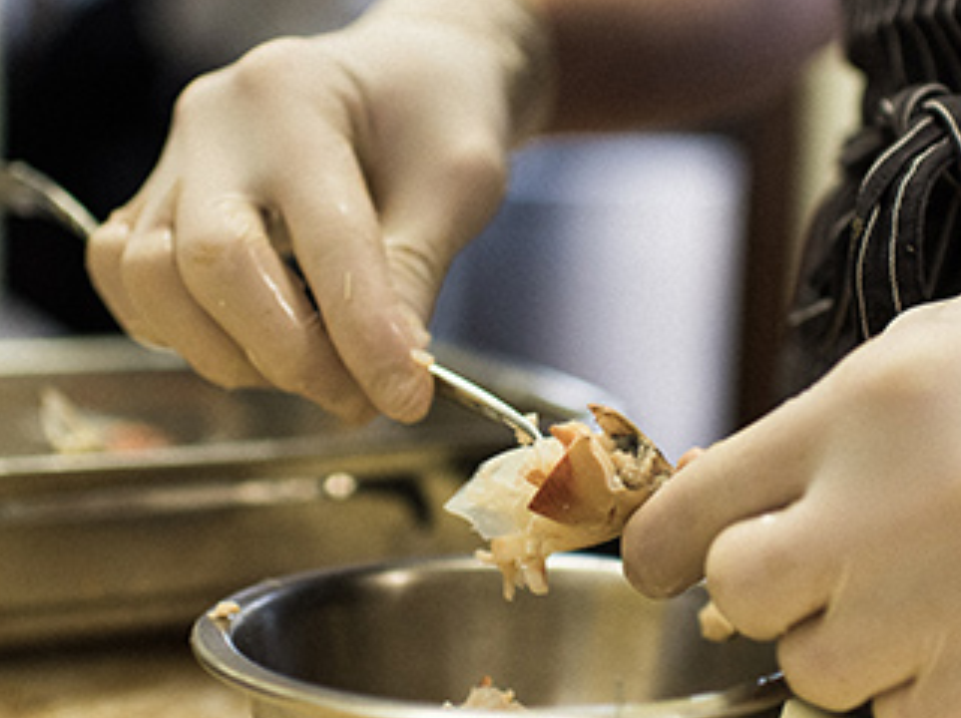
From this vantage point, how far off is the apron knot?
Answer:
The camera is 53.4 cm from the apron knot.
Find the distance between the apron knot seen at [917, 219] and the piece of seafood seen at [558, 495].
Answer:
About 11.4 cm, straight-line.
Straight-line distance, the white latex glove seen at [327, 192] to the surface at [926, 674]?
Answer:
Around 22.5 cm.
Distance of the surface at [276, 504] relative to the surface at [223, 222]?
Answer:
About 11.5 cm, straight-line.
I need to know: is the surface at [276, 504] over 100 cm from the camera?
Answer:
nope
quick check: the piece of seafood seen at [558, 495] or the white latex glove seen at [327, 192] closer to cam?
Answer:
The piece of seafood sits closer.
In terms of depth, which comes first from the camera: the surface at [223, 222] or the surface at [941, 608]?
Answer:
Closer: the surface at [941, 608]
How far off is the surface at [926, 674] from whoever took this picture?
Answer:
The surface at [926, 674] sits about 45.4 cm away.
